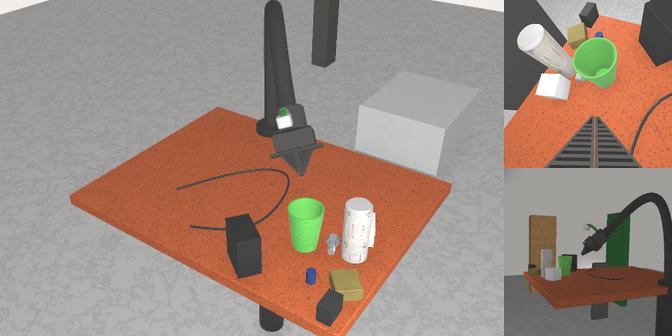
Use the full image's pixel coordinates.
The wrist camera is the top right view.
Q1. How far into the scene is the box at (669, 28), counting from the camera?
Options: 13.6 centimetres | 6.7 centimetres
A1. 13.6 centimetres

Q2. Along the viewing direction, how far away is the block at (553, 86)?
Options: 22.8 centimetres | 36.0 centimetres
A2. 22.8 centimetres

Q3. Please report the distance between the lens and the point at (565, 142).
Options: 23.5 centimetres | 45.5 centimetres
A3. 23.5 centimetres

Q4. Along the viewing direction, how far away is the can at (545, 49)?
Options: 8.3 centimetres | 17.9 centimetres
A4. 17.9 centimetres

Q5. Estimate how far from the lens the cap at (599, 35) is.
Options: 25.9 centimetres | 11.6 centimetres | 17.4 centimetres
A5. 25.9 centimetres

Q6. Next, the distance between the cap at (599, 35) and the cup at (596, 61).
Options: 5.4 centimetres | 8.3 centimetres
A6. 8.3 centimetres

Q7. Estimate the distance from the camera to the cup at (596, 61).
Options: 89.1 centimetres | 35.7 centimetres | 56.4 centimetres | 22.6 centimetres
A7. 22.6 centimetres

